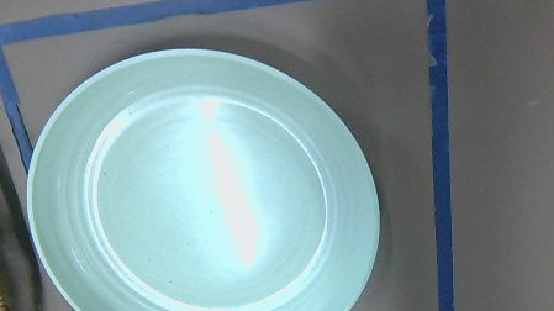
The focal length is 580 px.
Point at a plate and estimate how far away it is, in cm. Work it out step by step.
Position in the image: (58, 241)
Edges: (28, 209), (378, 209)
Size in pixels = 378 - 28 = 350 px
True size: about 19.5 cm
Distance = focal length * true size / size in pixels = 580 * 19.5 / 350 = 32.3 cm
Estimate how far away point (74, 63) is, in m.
0.313
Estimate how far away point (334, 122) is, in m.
0.299
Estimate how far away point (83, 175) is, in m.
0.329
